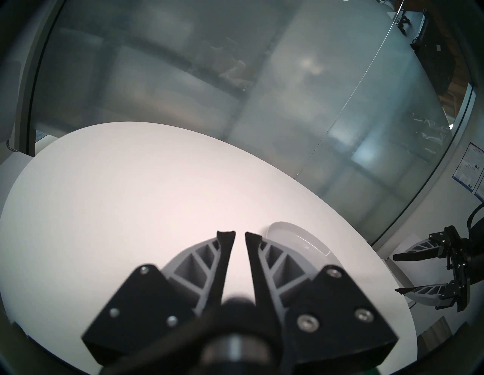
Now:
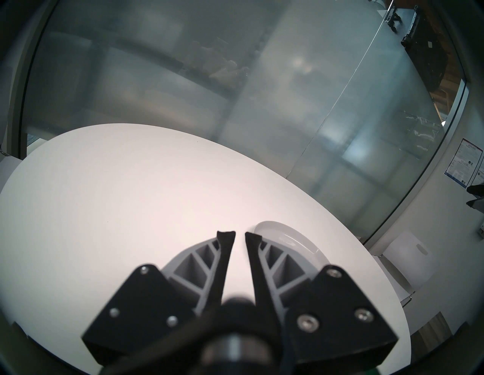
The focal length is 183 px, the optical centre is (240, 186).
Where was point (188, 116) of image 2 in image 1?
[198, 116]
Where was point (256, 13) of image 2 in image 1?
[266, 14]
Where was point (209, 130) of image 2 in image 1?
[219, 130]
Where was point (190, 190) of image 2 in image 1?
[201, 189]
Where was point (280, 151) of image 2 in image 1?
[289, 151]
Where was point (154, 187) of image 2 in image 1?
[166, 185]
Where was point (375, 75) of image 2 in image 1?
[385, 76]
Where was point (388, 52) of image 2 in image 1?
[398, 54]
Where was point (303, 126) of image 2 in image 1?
[312, 127]
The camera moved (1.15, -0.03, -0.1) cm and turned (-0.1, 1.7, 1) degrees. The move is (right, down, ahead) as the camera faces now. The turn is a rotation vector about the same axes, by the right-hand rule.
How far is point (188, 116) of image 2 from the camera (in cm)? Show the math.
Match in image 1: (198, 116)
Lens distortion: small
With the camera's turn undone = (198, 116) rotated by (0.1, -1.7, -1) degrees = (191, 116)
Disparity in x = 191 - 188 = 3 px, too small to triangulate
Depth ≈ 80.0 cm
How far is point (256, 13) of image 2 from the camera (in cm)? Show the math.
Match in image 1: (266, 14)
Lens distortion: too large to triangulate
Depth ≈ 63.5 cm
